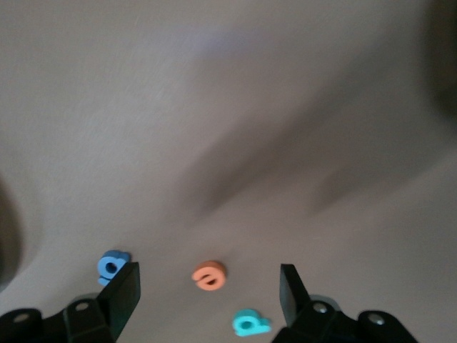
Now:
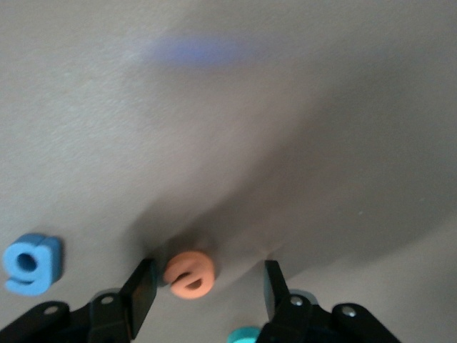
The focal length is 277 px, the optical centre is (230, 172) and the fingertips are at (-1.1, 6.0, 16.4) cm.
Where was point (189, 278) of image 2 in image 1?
[209, 278]
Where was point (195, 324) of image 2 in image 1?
[212, 306]
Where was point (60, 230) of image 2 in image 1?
[129, 248]
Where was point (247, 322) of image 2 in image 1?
[247, 306]
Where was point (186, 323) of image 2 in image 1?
[206, 306]
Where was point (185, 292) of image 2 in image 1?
[205, 287]
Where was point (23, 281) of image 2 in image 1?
[108, 278]
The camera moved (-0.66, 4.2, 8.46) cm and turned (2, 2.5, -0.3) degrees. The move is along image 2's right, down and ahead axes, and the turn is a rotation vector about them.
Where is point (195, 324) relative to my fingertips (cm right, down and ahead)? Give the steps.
Same point in image 1: (212, 306)
Lens distortion: small
Without the rotation = (212, 306) rotated by (-2, -2.5, 0.3) degrees = (199, 319)
Disparity in y = 319 - 324 = -5 px, too small to triangulate
Estimated depth ~ 16.6 cm
Right of the camera = (x - centre x) * depth / focal length = (195 - 230) * 16.6 / 277 = -2.1 cm
Down from the camera = (y - centre y) * depth / focal length = (324 - 172) * 16.6 / 277 = 9.1 cm
From the fingertips = (right, down, depth) - fingertips = (-2.1, 9.1, 16.6) - (-1.1, 6.0, 16.4) = (-1.0, 3.1, 0.2) cm
Would the fingertips close on that exact spot? no
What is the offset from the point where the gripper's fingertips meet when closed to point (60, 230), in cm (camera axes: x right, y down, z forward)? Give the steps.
Same point in image 1: (129, 248)
Lens distortion: small
Without the rotation = (129, 248) rotated by (-2, -2.5, 0.3) degrees = (114, 259)
Disparity in x = 114 - 60 = 54 px
Pixels from centre = 114 - 230 = -116 px
Depth = (focal length * move right - pixels from centre * move ahead) / disparity = (277 * (-0.66) - (-116) * 8.46) / 54 = (-182.82 - (-981.36)) / 54 = 798.54 / 54 = 14.8 cm
Right of the camera = (x - centre x) * depth / focal length = (60 - 230) * 14.8 / 277 = -9.1 cm
Down from the camera = (y - centre y) * depth / focal length = (230 - 172) * 14.8 / 277 = 3.1 cm
From the fingertips = (right, down, depth) - fingertips = (-9.1, 3.1, 14.8) - (-1.1, 6.0, 16.4) = (-8.0, -2.9, -1.6) cm
Would the fingertips close on that exact spot? no
